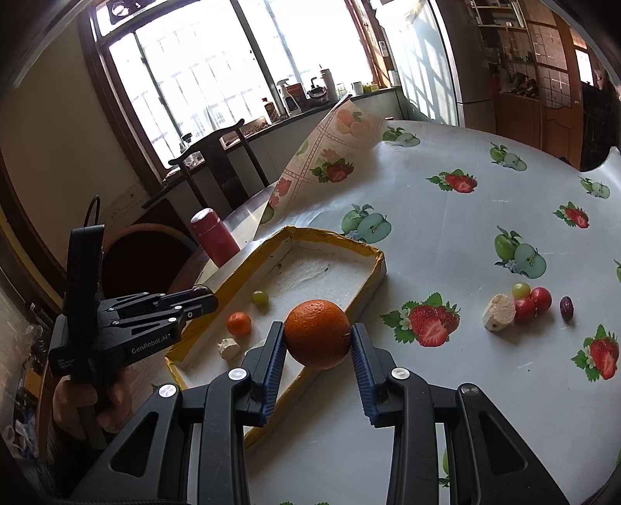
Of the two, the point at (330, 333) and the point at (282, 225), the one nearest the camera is the point at (330, 333).
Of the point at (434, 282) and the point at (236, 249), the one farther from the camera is the point at (236, 249).
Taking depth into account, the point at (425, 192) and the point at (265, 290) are 0.31 m apart.
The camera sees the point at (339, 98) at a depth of 1.30 m.
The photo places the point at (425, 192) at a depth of 0.36 m.
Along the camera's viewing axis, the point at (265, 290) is 0.37 m out.
